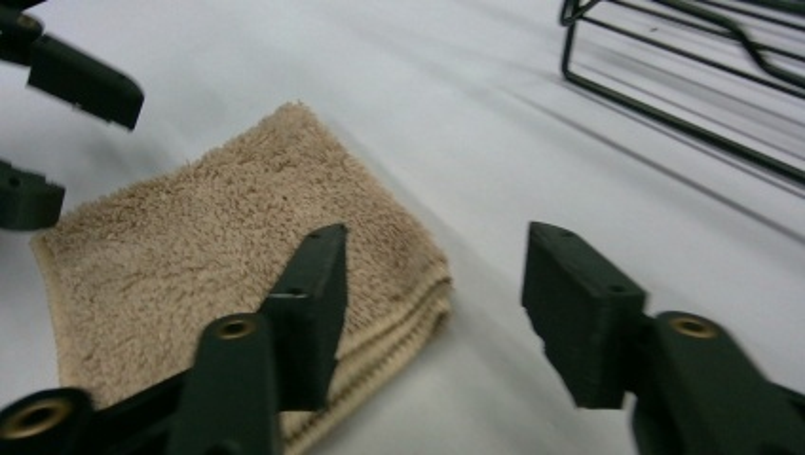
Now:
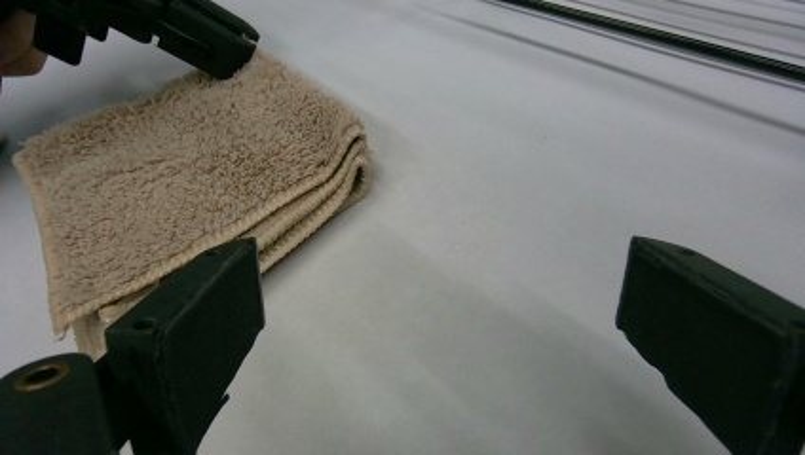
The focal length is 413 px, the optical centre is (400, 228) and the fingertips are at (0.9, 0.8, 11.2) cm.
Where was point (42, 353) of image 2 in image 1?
out of view
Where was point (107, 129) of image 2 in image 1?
[138, 211]
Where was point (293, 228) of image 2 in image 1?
[359, 380]
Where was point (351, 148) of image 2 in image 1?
[433, 290]
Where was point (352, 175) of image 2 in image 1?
[432, 321]
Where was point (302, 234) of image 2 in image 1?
[369, 387]
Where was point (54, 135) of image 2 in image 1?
[78, 216]
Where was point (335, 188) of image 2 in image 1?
[409, 332]
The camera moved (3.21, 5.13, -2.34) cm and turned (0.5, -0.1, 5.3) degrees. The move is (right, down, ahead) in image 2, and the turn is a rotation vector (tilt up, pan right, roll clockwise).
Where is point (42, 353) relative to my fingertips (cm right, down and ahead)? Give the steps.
Match in image 1: out of view, so can't triangulate
Depth ≈ 15.7 cm
Right of the camera ≈ -13.8 cm
Down from the camera ≈ 4.8 cm
Offset = (right, down, depth) - fingertips = (-13.8, 4.8, 15.7) - (0.9, 0.8, 11.2) = (-14.7, 4.0, 4.5) cm
Between the fingers? no
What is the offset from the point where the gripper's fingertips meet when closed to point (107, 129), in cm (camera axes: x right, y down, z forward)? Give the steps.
Match in image 1: (138, 211)
Lens distortion: small
Without the rotation = (138, 211) rotated by (-0.5, 0.1, -5.3) degrees = (139, 239)
Disparity in y = 239 - 129 = 110 px
Pixels from centre = 239 - 228 = 11 px
Depth = (focal length · move down - pixels from centre · move ahead) / disparity = (413 · 5.13 - 11 · (-2.34)) / 110 = (2118.69 - (-25.74)) / 110 = 2144.43 / 110 = 19.5 cm
Right of the camera ≈ -14.0 cm
Down from the camera ≈ -4.7 cm
Offset = (right, down, depth) - fingertips = (-14.0, -4.7, 19.5) - (0.9, 0.8, 11.2) = (-14.9, -5.5, 8.3) cm
Between the fingers? no
